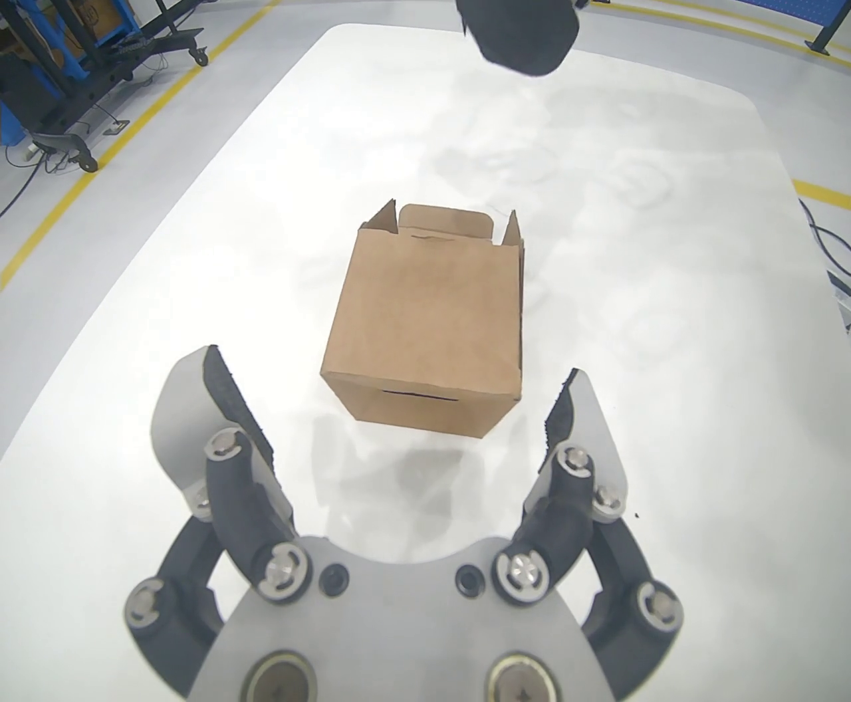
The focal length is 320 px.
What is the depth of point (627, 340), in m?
0.220
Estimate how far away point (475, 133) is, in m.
0.320
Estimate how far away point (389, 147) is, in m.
0.314
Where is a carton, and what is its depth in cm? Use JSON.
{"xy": [430, 321], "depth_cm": 12.6}
